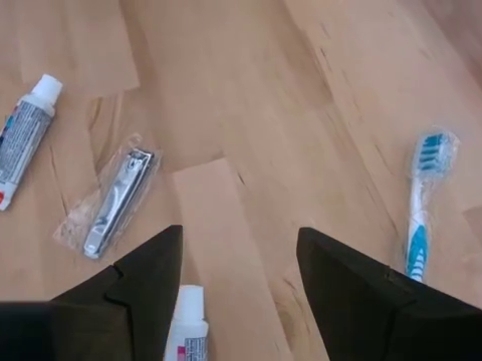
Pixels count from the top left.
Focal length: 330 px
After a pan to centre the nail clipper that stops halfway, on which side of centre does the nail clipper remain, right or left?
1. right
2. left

2. left

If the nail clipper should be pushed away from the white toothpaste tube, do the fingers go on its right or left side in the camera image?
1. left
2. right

1. left

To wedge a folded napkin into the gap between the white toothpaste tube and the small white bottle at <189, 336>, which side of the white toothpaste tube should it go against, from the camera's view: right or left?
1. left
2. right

2. right

